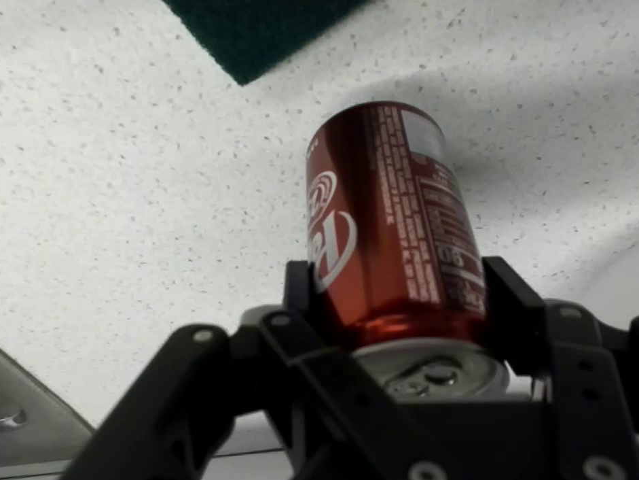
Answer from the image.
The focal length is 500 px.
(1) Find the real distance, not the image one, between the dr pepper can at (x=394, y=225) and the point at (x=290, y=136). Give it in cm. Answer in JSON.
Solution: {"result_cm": 11.3}
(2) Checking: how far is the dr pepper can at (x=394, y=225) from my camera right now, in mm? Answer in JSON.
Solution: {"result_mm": 147}
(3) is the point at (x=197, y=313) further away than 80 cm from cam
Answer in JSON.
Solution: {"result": false}
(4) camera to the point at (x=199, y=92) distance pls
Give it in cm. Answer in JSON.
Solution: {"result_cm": 22.5}
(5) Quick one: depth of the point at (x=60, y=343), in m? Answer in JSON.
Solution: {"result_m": 0.362}
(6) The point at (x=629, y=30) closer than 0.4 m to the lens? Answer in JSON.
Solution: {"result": true}
